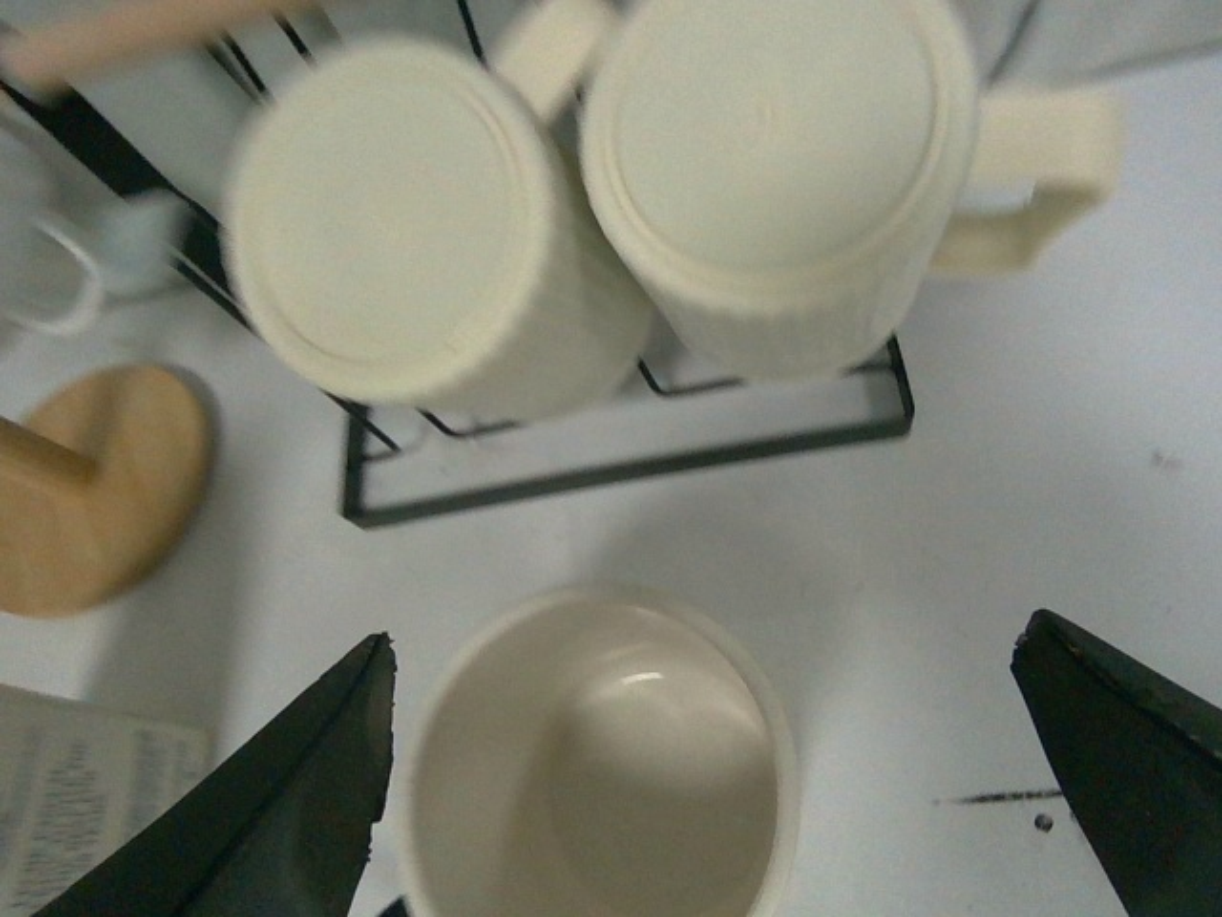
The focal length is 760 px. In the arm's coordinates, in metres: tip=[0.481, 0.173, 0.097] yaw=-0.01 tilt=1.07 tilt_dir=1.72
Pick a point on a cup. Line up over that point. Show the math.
Cup: pixel (604, 759)
Where the gripper would land: (773, 793)
Error right in the image ≈ -0.055 m
Error up in the image ≈ 0.011 m
Image right, in the arm's axes = (cos(yaw), sin(yaw)) = (cos(-0.01), sin(-0.01)) = (1.000, -0.010)
Image up, in the arm's axes = (-sin(yaw), cos(yaw)) = (0.010, 1.000)
Move = error right × image right + error up × image up = -0.055 × (1.000, -0.010) + 0.011 × (0.010, 1.000) = (-0.055, 0.012) m
Goal = tip + move = (0.481, 0.173) + (-0.055, 0.012) = (0.426, 0.185) m
Distance to move = √((-0.055)² + 0.012²) = 0.056 m
Lined up before moving (within 0.02 m)? 0.056 ≥ 0.02, so no
